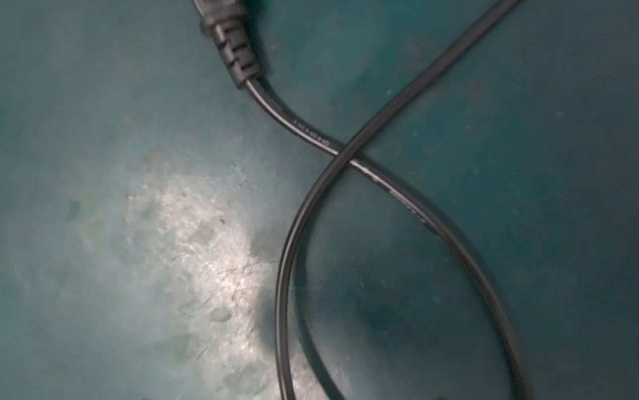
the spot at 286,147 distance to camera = 14 cm
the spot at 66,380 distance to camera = 14 cm
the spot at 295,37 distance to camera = 14 cm
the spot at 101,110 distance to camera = 14 cm
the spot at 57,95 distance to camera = 15 cm
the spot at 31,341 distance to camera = 14 cm
